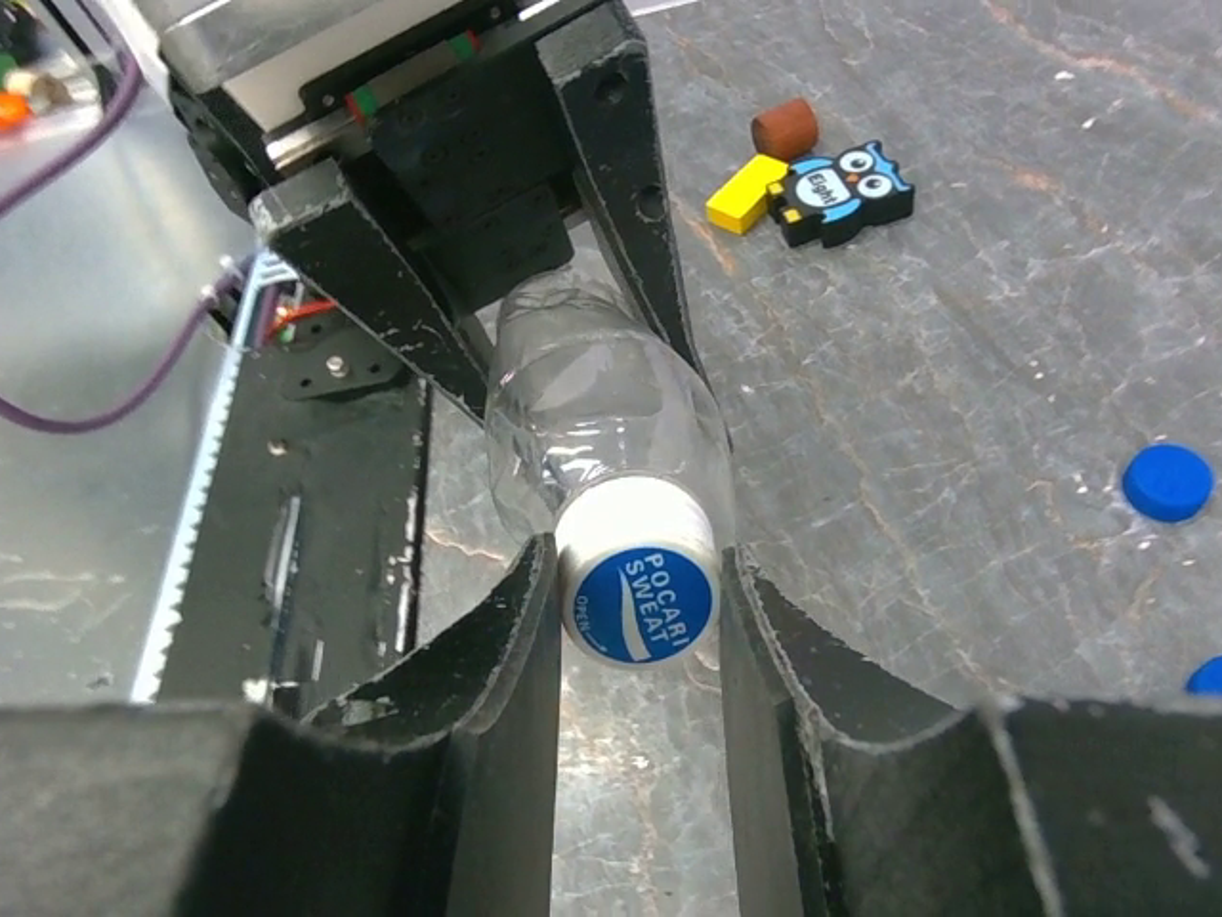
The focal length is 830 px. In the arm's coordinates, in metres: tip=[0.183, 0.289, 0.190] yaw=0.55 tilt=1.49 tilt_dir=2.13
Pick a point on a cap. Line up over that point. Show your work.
Cap: pixel (638, 558)
Going straight down, the gripper lands at: (646, 554)
Offset right in the picture ≈ 0.000 m
Offset up in the picture ≈ -0.006 m
Picture right, in the arm's axes = (cos(yaw), sin(yaw)) = (cos(0.55), sin(0.55)) = (0.853, 0.523)
Picture up, in the arm's axes = (-sin(yaw), cos(yaw)) = (-0.523, 0.853)
Move = offset right × picture right + offset up × picture up = 0.000 × (0.853, 0.523) + (-0.006) × (-0.523, 0.853) = (0.003, -0.005) m
Goal = tip + move = (0.183, 0.289) + (0.003, -0.005) = (0.186, 0.284) m
Length of the move = √(0.003² + (-0.005)²) = 0.006 m
Lined up already (within 0.02 m)? 0.006 < 0.02, so yes
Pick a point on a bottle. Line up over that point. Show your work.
Bottle: pixel (610, 453)
Going straight down, the gripper lands at: (646, 554)
Offset right in the picture ≈ -0.008 m
Offset up in the picture ≈ 0.025 m
Picture right, in the arm's axes = (cos(yaw), sin(yaw)) = (cos(0.55), sin(0.55)) = (0.853, 0.523)
Picture up, in the arm's axes = (-sin(yaw), cos(yaw)) = (-0.523, 0.853)
Move = offset right × picture right + offset up × picture up = -0.008 × (0.853, 0.523) + 0.025 × (-0.523, 0.853) = (-0.020, 0.017) m
Goal = tip + move = (0.183, 0.289) + (-0.020, 0.017) = (0.163, 0.306) m
Length of the move = √((-0.020)² + 0.017²) = 0.026 m
Lined up already (within 0.02 m)? 0.026 ≥ 0.02, so no
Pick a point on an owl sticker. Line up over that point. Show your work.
Owl sticker: pixel (846, 191)
Going straight down, the gripper lands at: (646, 554)
Offset right in the picture ≈ 0.079 m
Offset up in the picture ≈ 0.293 m
Picture right, in the arm's axes = (cos(yaw), sin(yaw)) = (cos(0.55), sin(0.55)) = (0.853, 0.523)
Picture up, in the arm's axes = (-sin(yaw), cos(yaw)) = (-0.523, 0.853)
Move = offset right × picture right + offset up × picture up = 0.079 × (0.853, 0.523) + 0.293 × (-0.523, 0.853) = (-0.086, 0.291) m
Goal = tip + move = (0.183, 0.289) + (-0.086, 0.291) = (0.097, 0.580) m
Length of the move = √((-0.086)² + 0.291²) = 0.303 m
Lined up already (within 0.02 m)? 0.303 ≥ 0.02, so no
